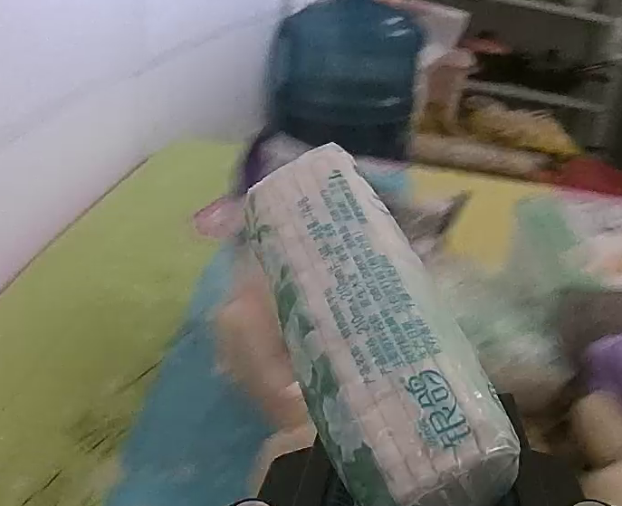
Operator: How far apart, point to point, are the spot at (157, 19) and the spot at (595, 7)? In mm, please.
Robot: roughly 2061 mm
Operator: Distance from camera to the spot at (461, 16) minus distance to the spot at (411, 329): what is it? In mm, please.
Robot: The spot at (461, 16) is farther by 1186 mm.
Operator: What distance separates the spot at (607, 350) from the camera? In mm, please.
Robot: Approximately 181 mm.
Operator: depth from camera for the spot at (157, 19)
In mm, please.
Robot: It's about 494 mm away.
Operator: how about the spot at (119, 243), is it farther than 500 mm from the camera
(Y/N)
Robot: N.
